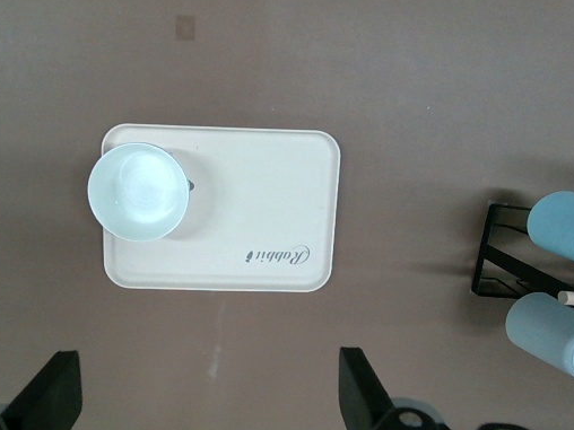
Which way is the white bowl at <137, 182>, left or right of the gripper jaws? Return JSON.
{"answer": "left"}
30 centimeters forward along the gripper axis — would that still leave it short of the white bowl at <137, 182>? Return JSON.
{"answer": true}
